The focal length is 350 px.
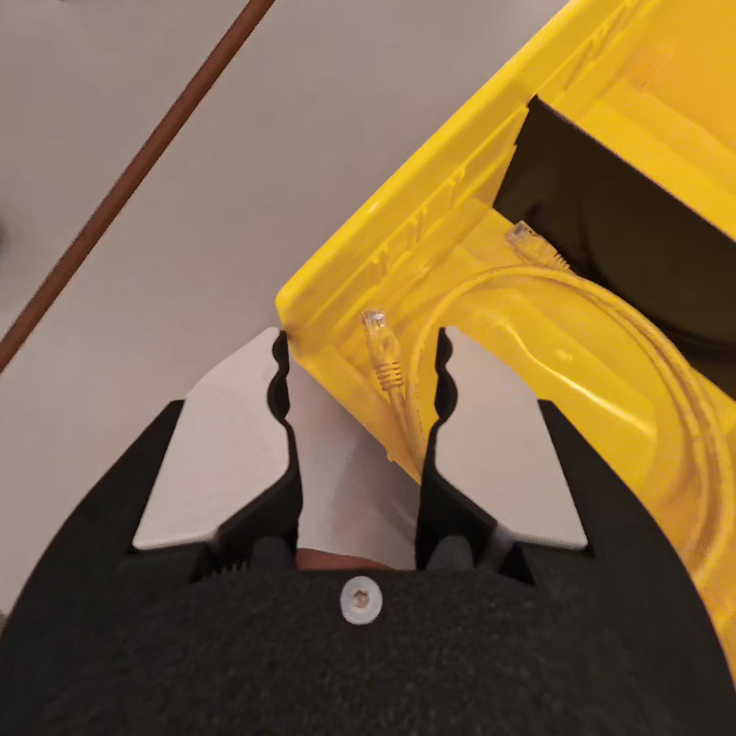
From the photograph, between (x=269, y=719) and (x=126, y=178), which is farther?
(x=126, y=178)

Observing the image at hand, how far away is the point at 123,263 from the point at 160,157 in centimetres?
8.7

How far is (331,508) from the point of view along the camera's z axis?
207mm

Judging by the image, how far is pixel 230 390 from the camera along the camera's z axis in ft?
0.306

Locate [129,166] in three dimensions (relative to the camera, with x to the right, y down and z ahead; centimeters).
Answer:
(-17.4, -14.8, 24.9)

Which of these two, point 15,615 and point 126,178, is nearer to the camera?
point 15,615

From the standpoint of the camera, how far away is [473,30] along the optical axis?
0.781ft

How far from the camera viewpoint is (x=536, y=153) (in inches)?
6.49

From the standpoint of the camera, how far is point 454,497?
0.068 m

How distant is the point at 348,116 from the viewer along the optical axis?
23.5 cm

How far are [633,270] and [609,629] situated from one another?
0.186 metres

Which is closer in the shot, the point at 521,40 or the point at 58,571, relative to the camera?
the point at 58,571

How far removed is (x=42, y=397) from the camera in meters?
0.224

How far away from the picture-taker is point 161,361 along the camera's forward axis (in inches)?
8.76

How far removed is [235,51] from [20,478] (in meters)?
0.333

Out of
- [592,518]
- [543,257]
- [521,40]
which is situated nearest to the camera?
[592,518]

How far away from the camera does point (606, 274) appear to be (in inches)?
7.67

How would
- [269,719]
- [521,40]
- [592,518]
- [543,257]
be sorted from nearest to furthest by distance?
1. [269,719]
2. [592,518]
3. [543,257]
4. [521,40]

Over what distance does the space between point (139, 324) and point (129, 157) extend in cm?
13.1

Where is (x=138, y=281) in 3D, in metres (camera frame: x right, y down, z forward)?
(-0.151, -0.058, 0.228)

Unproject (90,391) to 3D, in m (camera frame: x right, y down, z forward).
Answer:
(-0.176, 0.014, 0.223)

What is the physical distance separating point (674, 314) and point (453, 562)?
0.201 metres

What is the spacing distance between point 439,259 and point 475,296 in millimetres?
32
